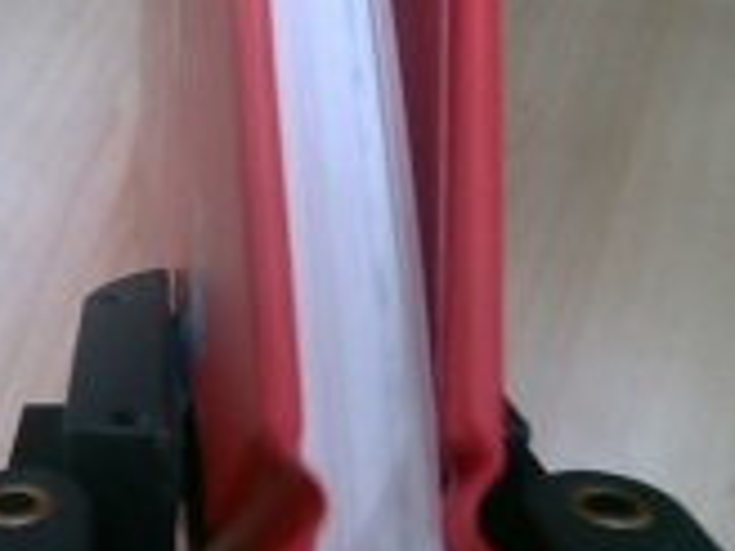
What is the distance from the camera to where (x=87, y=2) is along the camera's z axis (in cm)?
33.4

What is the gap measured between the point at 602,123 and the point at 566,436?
125mm

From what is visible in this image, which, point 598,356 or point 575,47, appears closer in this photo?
point 598,356

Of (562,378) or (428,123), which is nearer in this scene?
(428,123)

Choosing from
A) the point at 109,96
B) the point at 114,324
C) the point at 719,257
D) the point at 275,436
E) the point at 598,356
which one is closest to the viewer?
the point at 275,436

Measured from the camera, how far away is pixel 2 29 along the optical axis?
12.52 inches

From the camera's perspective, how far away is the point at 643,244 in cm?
37.8

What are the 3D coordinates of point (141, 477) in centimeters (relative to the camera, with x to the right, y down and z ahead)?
(-1.9, 1.7, 7.7)

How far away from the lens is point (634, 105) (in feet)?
1.318

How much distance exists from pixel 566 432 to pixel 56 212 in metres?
0.181

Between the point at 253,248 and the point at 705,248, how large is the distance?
33.8 cm

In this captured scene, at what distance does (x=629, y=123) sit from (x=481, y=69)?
1.083 feet

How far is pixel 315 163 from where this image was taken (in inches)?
3.07

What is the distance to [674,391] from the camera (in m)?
0.358

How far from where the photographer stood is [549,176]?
1.230ft

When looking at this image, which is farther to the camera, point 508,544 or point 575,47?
point 575,47

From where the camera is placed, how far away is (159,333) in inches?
3.73

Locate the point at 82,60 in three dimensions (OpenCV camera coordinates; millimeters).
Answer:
(-97, -74, 325)

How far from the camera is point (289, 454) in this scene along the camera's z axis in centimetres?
7.1

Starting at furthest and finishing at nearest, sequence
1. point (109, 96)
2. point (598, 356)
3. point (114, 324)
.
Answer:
point (598, 356), point (109, 96), point (114, 324)

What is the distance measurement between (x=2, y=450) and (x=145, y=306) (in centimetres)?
18.9

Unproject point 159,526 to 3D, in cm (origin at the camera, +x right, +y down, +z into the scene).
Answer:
(-1.7, 2.1, 7.8)
